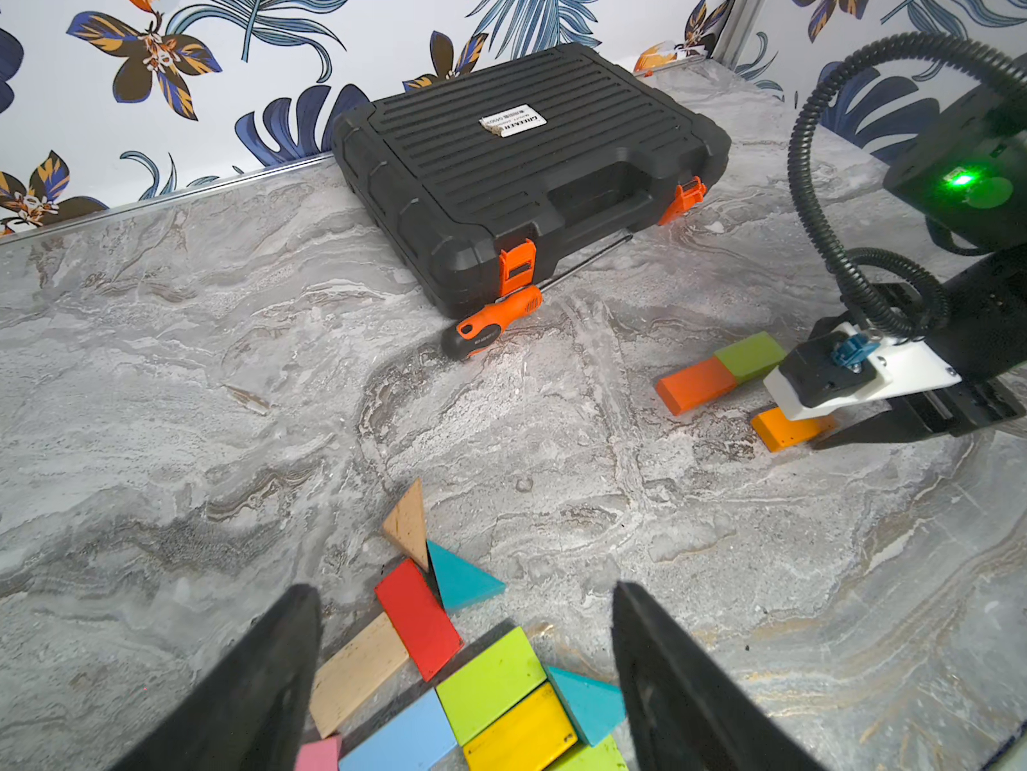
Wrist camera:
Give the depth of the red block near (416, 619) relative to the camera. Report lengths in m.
Roughly 0.271 meters.

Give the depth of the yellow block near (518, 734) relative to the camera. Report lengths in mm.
The camera is 243 millimeters from the yellow block near (518, 734).

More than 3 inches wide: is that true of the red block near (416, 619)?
No

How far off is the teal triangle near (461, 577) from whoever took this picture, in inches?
Maybe 11.1 inches.

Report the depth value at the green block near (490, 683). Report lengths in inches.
About 10.0 inches.

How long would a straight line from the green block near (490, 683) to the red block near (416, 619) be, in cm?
Straight line: 5.5 centimeters.

